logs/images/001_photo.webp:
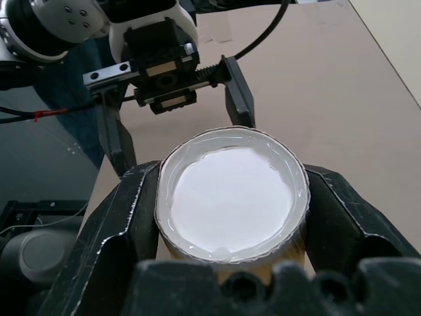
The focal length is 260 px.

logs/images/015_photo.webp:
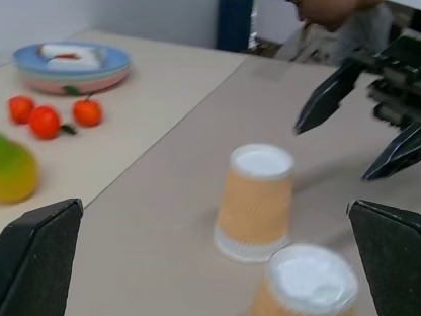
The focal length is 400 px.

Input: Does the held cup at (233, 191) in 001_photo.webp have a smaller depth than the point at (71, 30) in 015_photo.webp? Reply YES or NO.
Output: YES
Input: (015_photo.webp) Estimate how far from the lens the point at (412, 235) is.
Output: 79 millimeters
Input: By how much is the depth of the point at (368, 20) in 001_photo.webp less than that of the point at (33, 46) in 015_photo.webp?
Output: 302 millimeters
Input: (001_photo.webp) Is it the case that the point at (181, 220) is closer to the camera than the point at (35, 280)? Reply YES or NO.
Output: YES
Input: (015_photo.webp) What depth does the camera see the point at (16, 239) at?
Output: 70 millimeters
